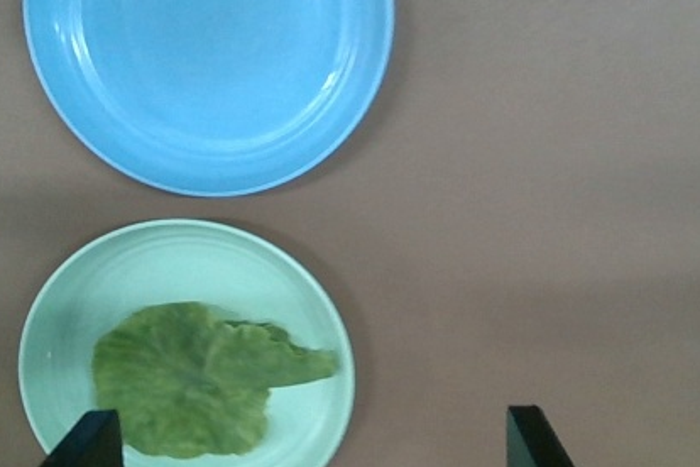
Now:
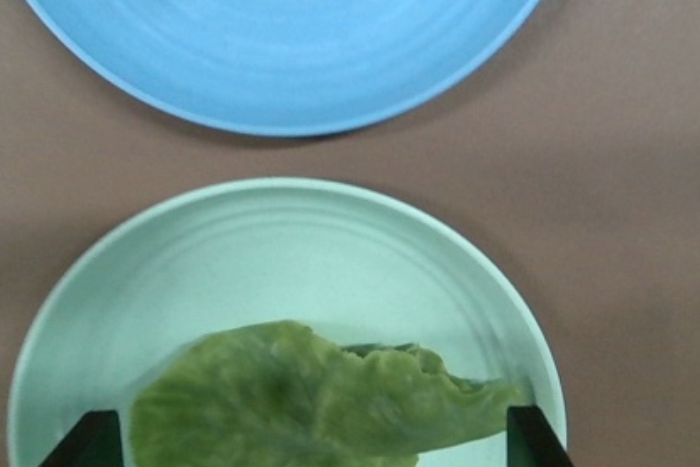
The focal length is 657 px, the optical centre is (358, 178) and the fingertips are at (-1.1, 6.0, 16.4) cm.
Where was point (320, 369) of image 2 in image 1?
[211, 333]
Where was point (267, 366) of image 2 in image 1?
[180, 328]
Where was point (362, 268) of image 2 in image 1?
[242, 274]
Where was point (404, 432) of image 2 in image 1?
[258, 375]
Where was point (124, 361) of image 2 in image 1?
[92, 317]
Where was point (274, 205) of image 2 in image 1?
[191, 233]
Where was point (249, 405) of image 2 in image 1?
[167, 351]
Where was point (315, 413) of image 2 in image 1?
[206, 359]
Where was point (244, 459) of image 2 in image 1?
[161, 384]
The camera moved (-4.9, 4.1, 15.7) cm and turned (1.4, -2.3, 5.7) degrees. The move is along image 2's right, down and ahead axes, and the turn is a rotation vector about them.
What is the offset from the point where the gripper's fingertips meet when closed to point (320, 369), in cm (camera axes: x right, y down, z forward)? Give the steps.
Same point in image 1: (211, 333)
Lens distortion: small
With the camera's turn undone = (211, 333) rotated by (-1.4, 2.3, -5.7) degrees = (254, 361)
Parallax in x = 254 - 320 = -66 px
Pixels from centre = 254 - 358 = -104 px
Depth = (focal length · move right - pixels from centre · move ahead) / parallax = (657 · (-4.9) - (-104) · 15.7) / (-66) = (-3219.3 - (-1632.8)) / (-66) = -1586.5 / (-66) = 24.0 cm
Right of the camera = (x - centre x) · depth / focal length = (320 - 358) · 24.0 / 657 = -1.4 cm
Down from the camera = (y - centre y) · depth / focal length = (369 - 178) · 24.0 / 657 = 7.0 cm
From the fingertips = (right, down, depth) - fingertips = (-1.4, 7.0, 24.0) - (-1.1, 6.0, 16.4) = (-0.3, 1.0, 7.6) cm
Would the fingertips close on that exact spot? no
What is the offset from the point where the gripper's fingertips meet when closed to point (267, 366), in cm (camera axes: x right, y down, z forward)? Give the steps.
Same point in image 1: (180, 328)
Lens distortion: small
With the camera's turn undone = (180, 328) rotated by (-1.4, 2.3, -5.7) degrees = (223, 359)
Parallax in x = 223 - 267 = -44 px
Pixels from centre = 223 - 358 = -135 px
Depth = (focal length · move right - pixels from centre · move ahead) / parallax = (657 · (-4.9) - (-135) · 15.7) / (-44) = (-3219.3 - (-2119.5)) / (-44) = -1099.8 / (-44) = 25.0 cm
Right of the camera = (x - centre x) · depth / focal length = (267 - 358) · 25.0 / 657 = -3.5 cm
Down from the camera = (y - centre y) · depth / focal length = (366 - 178) · 25.0 / 657 = 7.2 cm
From the fingertips = (right, down, depth) - fingertips = (-3.5, 7.2, 25.0) - (-1.1, 6.0, 16.4) = (-2.4, 1.2, 8.6) cm
Would the fingertips close on that exact spot? no
